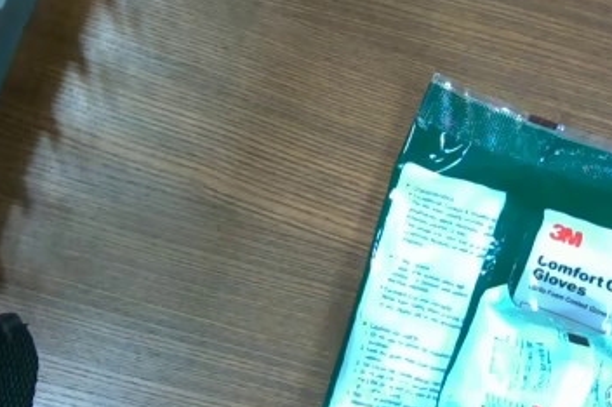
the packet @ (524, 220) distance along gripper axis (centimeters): 15.7
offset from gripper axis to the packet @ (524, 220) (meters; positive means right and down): +0.093, +0.079
